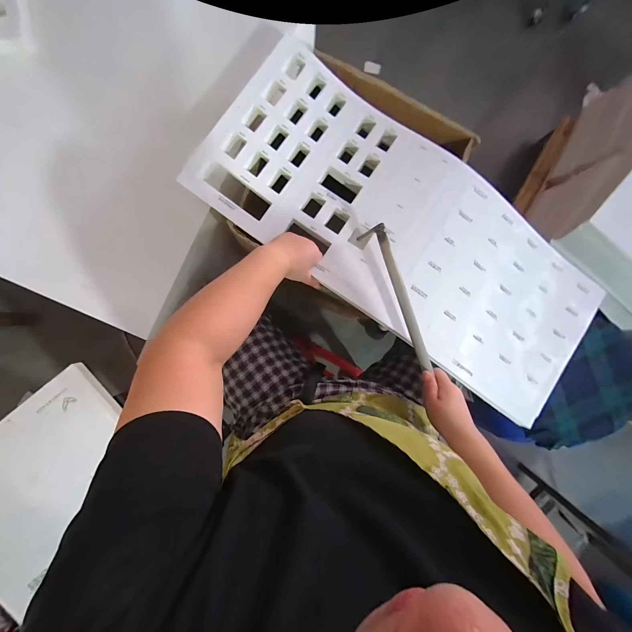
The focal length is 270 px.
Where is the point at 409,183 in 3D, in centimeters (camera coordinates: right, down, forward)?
(18.5, -26.2, 53.8)

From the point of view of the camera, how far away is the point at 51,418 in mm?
497

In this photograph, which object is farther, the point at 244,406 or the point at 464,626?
the point at 244,406

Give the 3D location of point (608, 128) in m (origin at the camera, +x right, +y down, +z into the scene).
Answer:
(1.016, -0.652, 0.950)

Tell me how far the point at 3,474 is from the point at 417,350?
768mm

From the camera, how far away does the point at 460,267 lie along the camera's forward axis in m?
0.541

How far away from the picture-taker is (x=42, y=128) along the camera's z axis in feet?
1.951

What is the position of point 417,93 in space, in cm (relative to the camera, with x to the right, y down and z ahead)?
(59.4, -130.0, 159.6)

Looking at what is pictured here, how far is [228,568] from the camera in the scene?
174mm

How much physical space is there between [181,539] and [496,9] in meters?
2.114

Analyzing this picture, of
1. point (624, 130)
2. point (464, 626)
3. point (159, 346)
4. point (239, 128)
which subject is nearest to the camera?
point (464, 626)

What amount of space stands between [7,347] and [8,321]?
0.376 feet

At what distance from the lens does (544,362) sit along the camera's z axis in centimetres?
59.5

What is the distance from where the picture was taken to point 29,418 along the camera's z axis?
1.619 ft

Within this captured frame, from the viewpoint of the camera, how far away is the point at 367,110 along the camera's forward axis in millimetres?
553

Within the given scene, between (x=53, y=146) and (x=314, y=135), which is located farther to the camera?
(x=53, y=146)

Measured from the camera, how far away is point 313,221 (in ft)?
1.719

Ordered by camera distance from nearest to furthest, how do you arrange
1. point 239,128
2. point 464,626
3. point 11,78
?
point 464,626 → point 239,128 → point 11,78

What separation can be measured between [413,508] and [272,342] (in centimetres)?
39.6

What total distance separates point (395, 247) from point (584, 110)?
131.0 cm

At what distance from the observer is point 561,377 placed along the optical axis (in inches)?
24.17

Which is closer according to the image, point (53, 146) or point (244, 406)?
point (244, 406)
